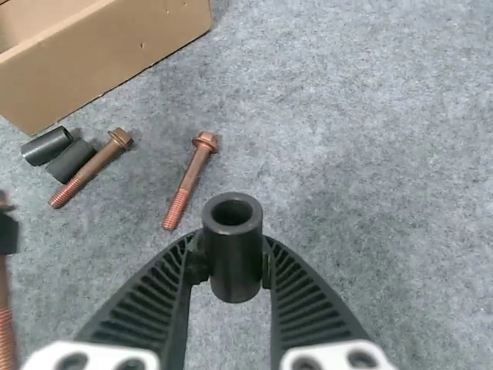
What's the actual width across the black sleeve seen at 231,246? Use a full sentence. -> For the black sleeve seen at 231,246, the width is 1.9 centimetres.
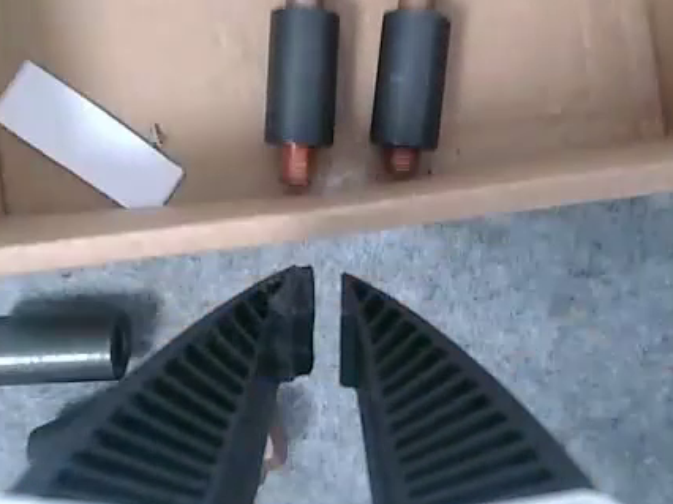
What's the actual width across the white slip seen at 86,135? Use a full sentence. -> For the white slip seen at 86,135, the width is 1.9 centimetres.
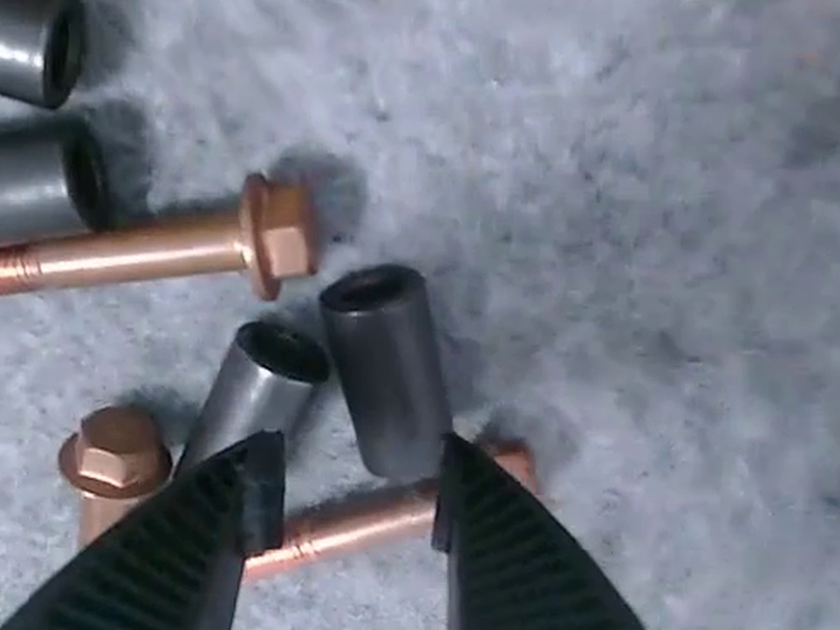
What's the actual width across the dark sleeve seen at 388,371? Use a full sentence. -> For the dark sleeve seen at 388,371, the width is 1.8 centimetres.
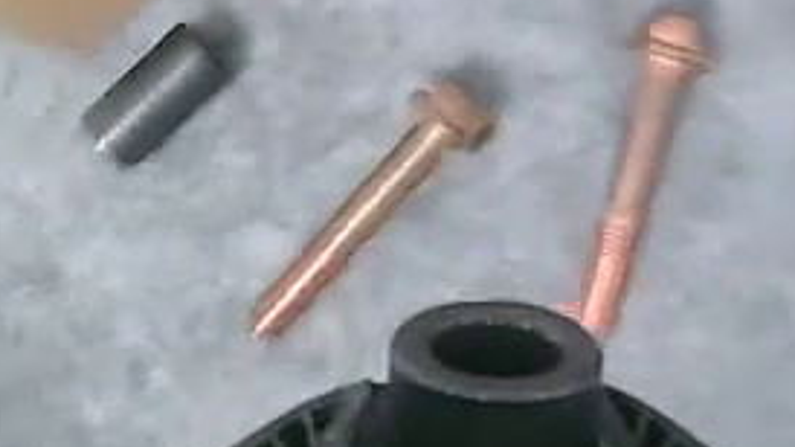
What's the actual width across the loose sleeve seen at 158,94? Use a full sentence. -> For the loose sleeve seen at 158,94, the width is 1.7 centimetres.
